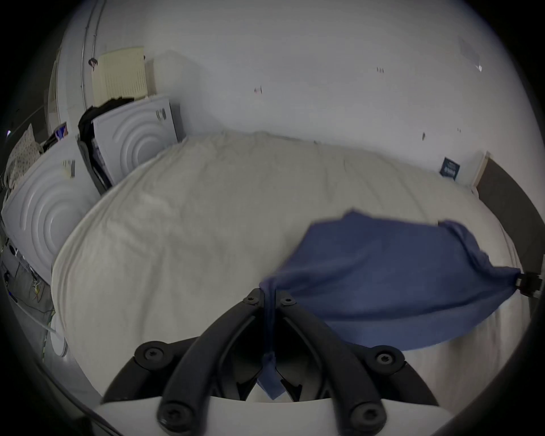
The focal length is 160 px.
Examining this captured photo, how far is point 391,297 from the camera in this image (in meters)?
0.181

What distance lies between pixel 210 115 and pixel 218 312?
3.735 ft

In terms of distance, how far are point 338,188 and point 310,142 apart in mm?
428

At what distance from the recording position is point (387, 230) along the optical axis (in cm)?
27.5

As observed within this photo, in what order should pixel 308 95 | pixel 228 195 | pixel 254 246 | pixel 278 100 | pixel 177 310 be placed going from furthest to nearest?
1. pixel 278 100
2. pixel 308 95
3. pixel 228 195
4. pixel 254 246
5. pixel 177 310

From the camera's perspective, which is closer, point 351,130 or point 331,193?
point 331,193

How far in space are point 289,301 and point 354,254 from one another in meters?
0.191

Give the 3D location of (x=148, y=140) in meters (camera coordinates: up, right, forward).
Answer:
(0.465, -0.739, 0.705)

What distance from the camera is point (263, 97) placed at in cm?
74.7

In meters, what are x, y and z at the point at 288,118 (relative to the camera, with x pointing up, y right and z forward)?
(0.566, 0.088, 0.795)

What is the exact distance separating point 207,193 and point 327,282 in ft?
1.079

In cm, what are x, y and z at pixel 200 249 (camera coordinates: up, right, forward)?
(-5.3, -12.4, 25.8)

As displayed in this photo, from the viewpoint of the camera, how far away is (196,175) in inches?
17.61

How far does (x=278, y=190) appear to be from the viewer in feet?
1.259

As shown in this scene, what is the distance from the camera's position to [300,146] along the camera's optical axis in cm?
65.7

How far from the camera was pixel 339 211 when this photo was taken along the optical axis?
32.6cm

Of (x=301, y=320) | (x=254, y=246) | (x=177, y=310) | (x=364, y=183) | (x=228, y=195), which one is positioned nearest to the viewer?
(x=301, y=320)

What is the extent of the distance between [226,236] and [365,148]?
2.921ft

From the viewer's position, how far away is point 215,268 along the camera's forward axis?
0.233 metres

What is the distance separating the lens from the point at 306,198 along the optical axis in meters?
0.362

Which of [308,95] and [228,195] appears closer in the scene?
[228,195]

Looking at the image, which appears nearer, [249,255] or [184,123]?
[249,255]

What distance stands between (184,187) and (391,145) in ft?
3.342
